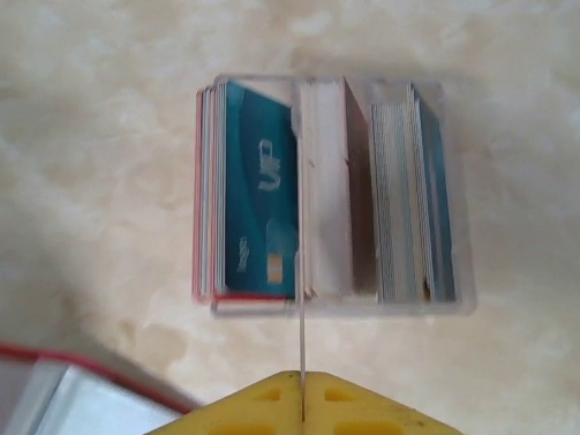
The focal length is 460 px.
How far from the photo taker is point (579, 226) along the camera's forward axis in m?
0.227

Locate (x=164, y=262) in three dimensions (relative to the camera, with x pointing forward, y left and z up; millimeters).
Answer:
(249, 68, -25)

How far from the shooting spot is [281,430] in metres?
0.068

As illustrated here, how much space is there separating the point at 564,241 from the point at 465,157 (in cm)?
6.6

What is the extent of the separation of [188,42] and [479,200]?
192mm

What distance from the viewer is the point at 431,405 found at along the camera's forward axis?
0.218 m

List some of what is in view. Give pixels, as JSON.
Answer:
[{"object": "thin credit card", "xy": [302, 340]}, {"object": "clear slotted tray", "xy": [332, 301]}]

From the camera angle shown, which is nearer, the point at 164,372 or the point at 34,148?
the point at 164,372

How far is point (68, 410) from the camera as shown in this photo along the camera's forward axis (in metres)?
0.238

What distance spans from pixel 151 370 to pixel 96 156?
0.126 metres

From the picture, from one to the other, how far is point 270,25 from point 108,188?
0.135 meters

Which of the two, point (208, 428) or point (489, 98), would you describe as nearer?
point (208, 428)

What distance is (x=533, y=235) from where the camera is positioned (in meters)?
0.229

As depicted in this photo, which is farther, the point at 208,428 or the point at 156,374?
the point at 156,374

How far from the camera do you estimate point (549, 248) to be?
0.227 m

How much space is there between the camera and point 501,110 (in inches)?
9.64

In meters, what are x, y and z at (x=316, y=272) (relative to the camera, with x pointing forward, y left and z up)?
(0.180, -0.011, -0.022)

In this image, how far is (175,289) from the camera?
0.245m
